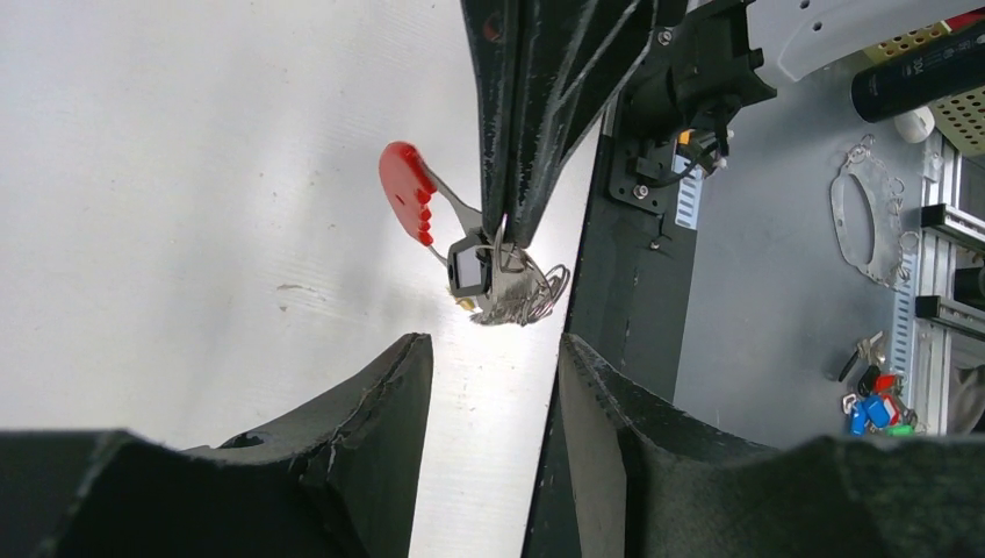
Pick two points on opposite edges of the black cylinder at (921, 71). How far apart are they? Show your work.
True size ~ 6.0 cm
Opposite edges: (914, 51), (933, 99)
Size in pixels = sqrt((933 - 914)**2 + (99 - 51)**2) = 52 px
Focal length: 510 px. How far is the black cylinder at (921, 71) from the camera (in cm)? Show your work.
Distance from the camera = focal length * true size / size in pixels = 510 * 6.0 / 52 = 58.8 cm
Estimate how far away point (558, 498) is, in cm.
44.5
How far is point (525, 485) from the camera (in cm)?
43.4
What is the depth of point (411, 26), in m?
0.43
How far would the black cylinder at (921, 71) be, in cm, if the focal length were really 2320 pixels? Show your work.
Distance from the camera = focal length * true size / size in pixels = 2320 * 6.0 / 52 = 267.7 cm
